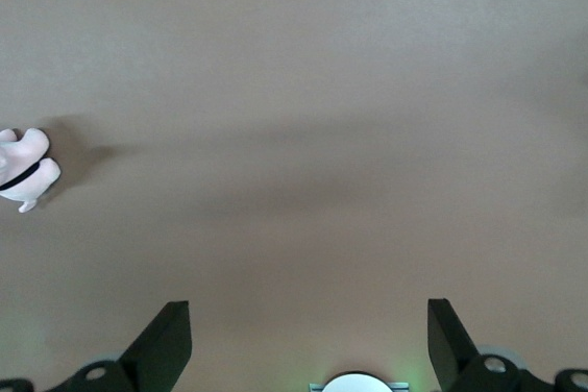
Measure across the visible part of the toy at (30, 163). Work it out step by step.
Physical size: about 14.3 cm
Opposite edges: (30, 129), (30, 210)
Size in pixels = 210 - 129 = 81 px
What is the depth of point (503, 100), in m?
0.602
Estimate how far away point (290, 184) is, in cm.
66.6
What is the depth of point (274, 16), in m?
0.606
